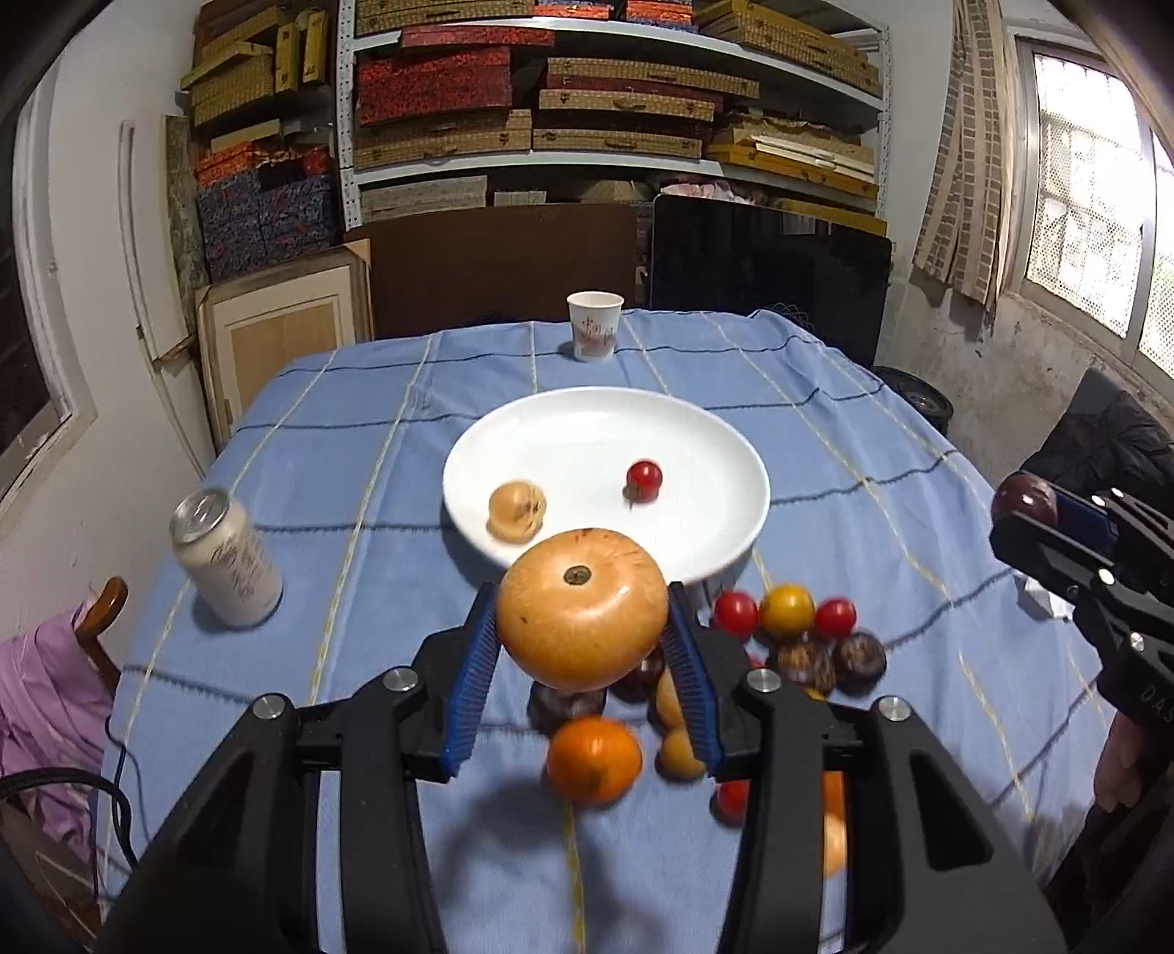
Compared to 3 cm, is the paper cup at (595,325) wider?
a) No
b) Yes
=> b
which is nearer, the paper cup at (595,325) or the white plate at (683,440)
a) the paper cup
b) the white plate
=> b
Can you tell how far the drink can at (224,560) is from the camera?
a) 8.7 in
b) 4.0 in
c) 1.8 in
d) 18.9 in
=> a
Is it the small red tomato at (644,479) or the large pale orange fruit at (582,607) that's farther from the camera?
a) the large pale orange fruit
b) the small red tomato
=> b
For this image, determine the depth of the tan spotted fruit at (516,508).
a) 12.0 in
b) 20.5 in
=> a
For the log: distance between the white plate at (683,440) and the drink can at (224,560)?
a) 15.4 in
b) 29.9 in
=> a
